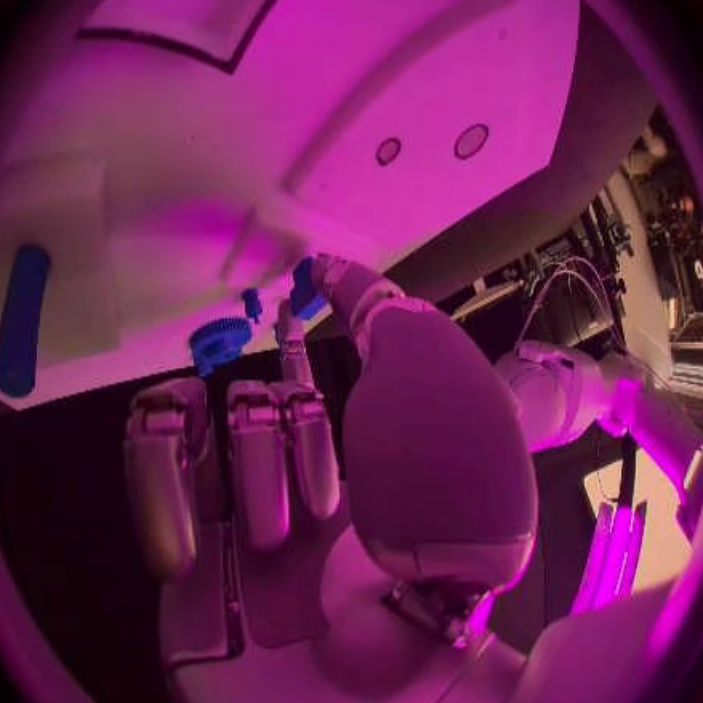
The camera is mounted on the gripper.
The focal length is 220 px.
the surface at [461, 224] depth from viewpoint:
19 centimeters.
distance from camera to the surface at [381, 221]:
14 centimeters.
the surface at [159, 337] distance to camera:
13 centimeters.
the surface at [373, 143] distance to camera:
8 centimeters.
